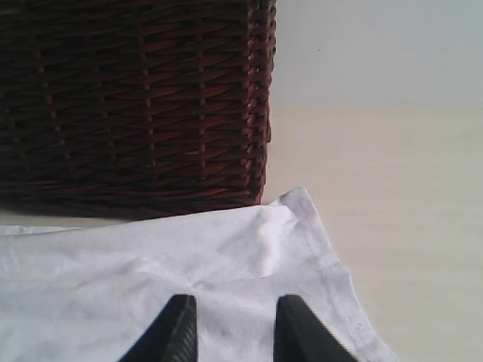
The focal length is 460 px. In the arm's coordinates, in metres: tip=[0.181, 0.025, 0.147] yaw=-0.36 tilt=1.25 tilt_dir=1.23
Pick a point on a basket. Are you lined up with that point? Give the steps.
Basket: at (106, 103)
Spot straight below the gripper: below the picture
Gap right in the picture ~ -0.107 m
Gap up in the picture ~ 0.278 m
Picture right, in the arm's axes = (cos(yaw), sin(yaw)) = (cos(-0.36), sin(-0.36)) = (0.936, -0.352)
Picture up, in the arm's axes = (-sin(yaw), cos(yaw)) = (0.352, 0.936)
Move = gap right * picture right + gap up * picture up = -0.107 * (0.936, -0.352) + 0.278 * (0.352, 0.936) = (-0.002, 0.298) m
Target = tip + move = (0.181, 0.025) + (-0.002, 0.298) = (0.179, 0.323) m
Distance to move = sqrt((-0.002)**2 + 0.298**2) = 0.298 m
Lined up (within 0.02 m)? 0.298 >= 0.02, so no
